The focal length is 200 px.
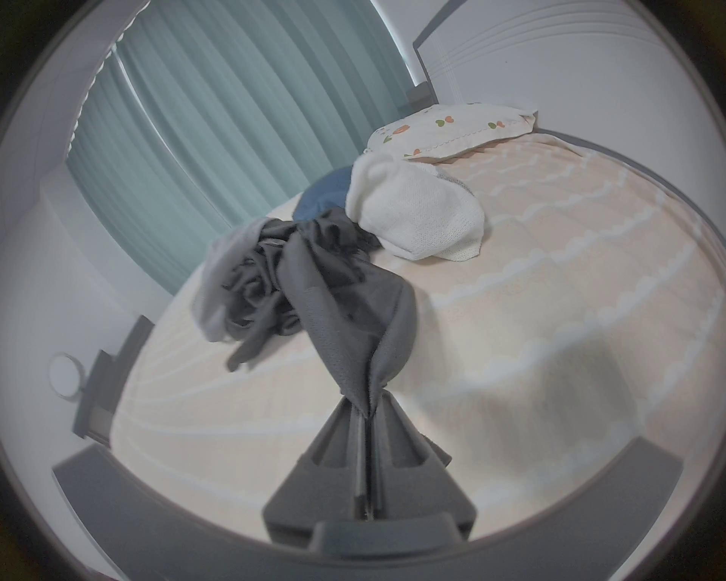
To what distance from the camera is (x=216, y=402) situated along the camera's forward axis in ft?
0.718

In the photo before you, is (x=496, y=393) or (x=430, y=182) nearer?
(x=496, y=393)

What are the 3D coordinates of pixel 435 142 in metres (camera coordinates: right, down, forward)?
(0.167, -0.338, 0.367)

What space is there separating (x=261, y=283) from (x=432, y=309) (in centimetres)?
23.4

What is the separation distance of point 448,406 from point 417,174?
0.202 meters

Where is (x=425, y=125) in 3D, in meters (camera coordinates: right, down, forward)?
(0.152, -0.402, 0.375)

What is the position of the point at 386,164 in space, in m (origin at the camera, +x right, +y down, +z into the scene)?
(0.024, -0.125, 0.173)

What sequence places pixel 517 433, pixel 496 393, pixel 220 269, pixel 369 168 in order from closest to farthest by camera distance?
pixel 517 433 → pixel 496 393 → pixel 369 168 → pixel 220 269

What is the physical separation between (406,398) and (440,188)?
0.192 meters

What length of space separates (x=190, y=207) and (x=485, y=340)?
2069mm

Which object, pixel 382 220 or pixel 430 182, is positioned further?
pixel 382 220

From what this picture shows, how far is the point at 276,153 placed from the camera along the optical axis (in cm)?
109.6

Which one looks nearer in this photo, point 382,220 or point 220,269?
point 382,220

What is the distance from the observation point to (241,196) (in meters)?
1.279

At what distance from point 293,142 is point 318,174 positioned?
11.11 inches

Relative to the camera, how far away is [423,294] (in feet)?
0.615

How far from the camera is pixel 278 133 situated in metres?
1.006

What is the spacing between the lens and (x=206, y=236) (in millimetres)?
1470

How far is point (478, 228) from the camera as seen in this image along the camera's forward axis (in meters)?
0.175

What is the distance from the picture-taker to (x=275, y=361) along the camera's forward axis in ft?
0.719

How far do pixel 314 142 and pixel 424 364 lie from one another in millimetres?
1433

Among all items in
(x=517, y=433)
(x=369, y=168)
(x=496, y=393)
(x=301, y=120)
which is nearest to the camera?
(x=517, y=433)

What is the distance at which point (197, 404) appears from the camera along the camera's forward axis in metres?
0.235
